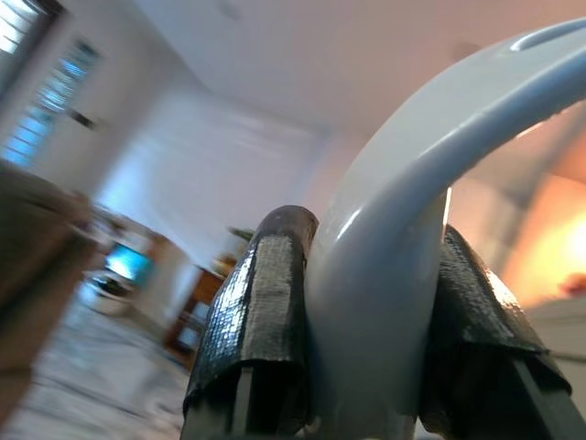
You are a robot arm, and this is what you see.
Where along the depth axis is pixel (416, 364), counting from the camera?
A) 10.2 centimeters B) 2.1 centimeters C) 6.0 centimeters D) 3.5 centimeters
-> C
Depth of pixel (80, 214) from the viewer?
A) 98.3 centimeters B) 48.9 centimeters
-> A
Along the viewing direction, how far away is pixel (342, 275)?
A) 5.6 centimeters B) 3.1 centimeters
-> A
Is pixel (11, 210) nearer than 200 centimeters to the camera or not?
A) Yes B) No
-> A
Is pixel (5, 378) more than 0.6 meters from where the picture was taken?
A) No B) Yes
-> B
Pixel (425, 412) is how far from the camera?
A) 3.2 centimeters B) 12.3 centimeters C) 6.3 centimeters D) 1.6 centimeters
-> C
